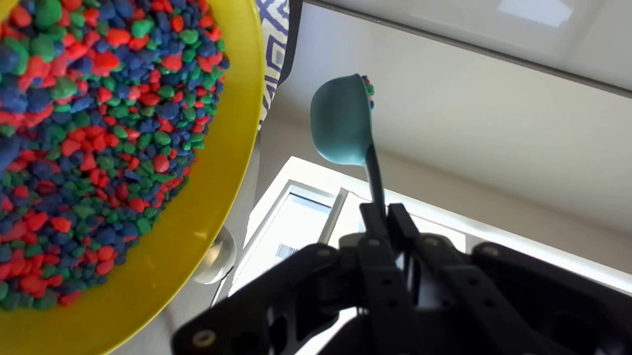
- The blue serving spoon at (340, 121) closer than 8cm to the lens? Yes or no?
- no
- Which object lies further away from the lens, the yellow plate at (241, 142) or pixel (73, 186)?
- the yellow plate at (241, 142)
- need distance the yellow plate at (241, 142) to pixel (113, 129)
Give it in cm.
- about 9cm
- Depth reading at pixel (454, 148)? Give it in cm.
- about 167cm
